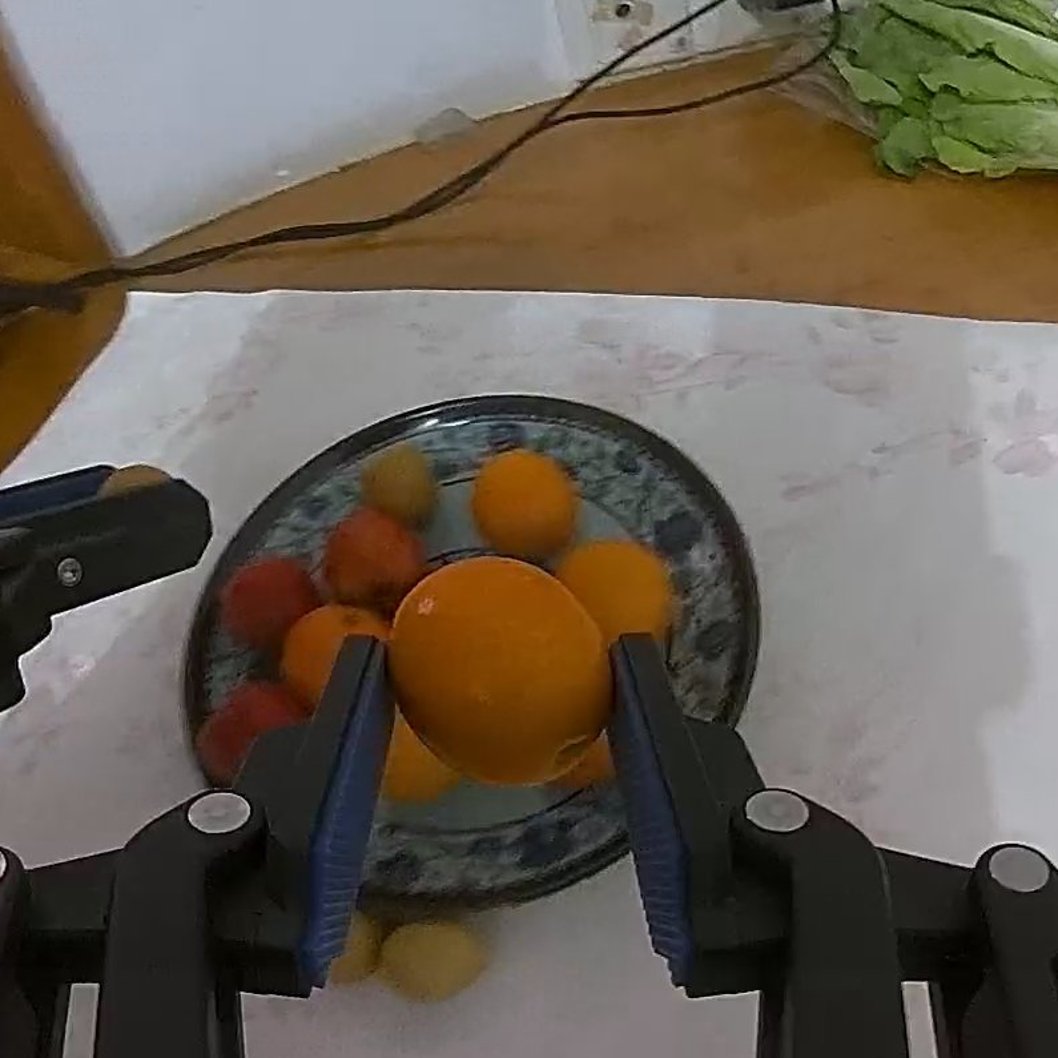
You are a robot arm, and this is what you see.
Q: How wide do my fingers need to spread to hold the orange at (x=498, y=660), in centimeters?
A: Close to 3.4 cm.
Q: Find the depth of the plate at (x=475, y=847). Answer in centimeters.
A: Roughly 19.7 cm.
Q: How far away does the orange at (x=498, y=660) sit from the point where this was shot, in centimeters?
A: Maybe 10.6 cm.
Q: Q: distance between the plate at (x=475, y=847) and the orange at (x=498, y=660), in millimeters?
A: Close to 119 mm.
